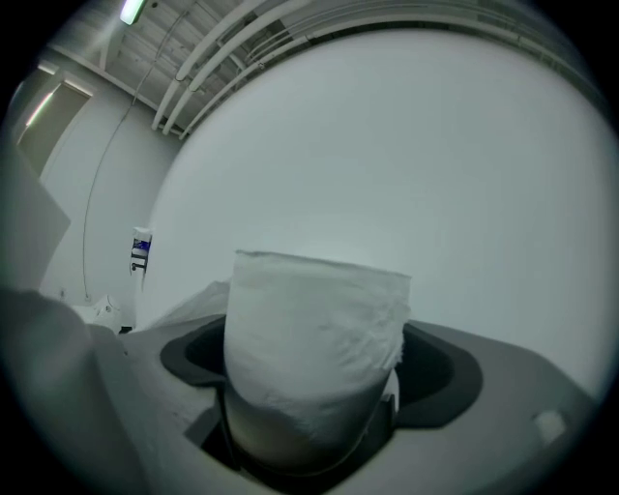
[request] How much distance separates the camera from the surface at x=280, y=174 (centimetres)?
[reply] 19.0
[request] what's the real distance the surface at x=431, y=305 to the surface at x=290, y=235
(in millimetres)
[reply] 144
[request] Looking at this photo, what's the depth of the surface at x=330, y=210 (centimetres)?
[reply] 14.2
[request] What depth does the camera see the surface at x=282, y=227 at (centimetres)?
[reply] 16.3
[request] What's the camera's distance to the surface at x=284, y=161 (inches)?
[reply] 7.7
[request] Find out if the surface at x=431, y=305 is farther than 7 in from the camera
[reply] no
